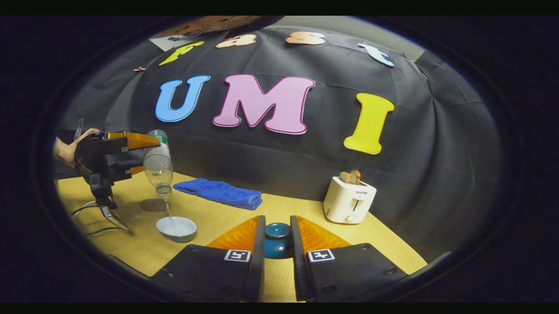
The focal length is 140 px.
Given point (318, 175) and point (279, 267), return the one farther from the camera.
Point (318, 175) is further away.
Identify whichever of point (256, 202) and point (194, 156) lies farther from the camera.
Point (194, 156) is deeper.
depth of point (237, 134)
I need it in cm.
Maybe 56.1cm.
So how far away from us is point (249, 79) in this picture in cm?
Approximately 50.6cm.
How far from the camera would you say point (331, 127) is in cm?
Its depth is about 52.3cm.
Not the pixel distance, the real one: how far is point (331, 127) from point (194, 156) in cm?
The distance is about 63.4cm.
